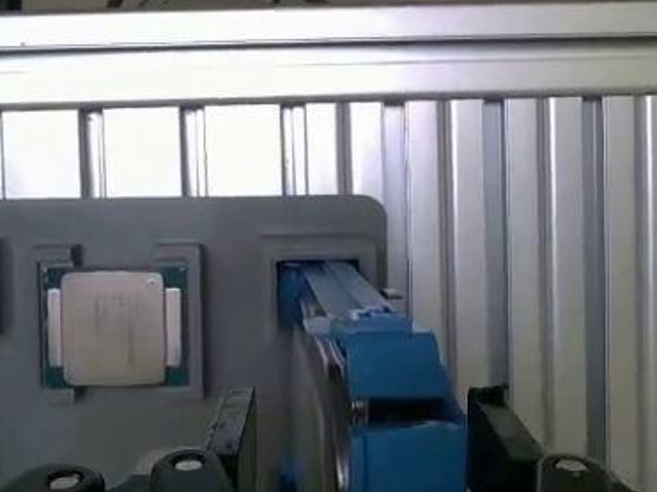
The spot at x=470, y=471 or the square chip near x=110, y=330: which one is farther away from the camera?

square chip near x=110, y=330

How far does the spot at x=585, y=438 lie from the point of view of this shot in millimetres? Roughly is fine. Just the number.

295

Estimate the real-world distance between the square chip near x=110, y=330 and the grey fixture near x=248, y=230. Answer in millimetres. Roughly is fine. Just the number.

63

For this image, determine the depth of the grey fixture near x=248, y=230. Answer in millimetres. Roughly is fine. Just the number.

270

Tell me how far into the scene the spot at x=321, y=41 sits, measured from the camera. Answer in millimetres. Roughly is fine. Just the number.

275

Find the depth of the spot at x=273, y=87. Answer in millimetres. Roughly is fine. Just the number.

274

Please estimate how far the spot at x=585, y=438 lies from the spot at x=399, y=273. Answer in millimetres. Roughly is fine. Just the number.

103

